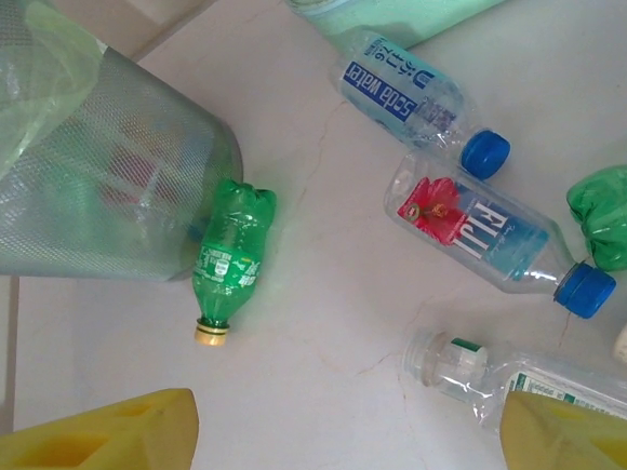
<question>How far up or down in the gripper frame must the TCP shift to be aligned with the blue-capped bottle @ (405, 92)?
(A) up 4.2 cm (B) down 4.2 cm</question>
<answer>A</answer>
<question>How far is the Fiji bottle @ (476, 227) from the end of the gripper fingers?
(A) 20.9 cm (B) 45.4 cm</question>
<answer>A</answer>
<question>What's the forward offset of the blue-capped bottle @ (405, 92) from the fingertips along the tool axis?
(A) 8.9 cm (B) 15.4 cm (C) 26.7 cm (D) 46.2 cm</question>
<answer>C</answer>
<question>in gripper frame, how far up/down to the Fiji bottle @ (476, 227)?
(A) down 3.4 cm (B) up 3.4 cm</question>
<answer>A</answer>
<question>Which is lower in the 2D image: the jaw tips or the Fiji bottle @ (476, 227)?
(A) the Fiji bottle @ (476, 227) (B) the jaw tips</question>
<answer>B</answer>
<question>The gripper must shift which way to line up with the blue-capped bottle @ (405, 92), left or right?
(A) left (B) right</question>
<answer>B</answer>
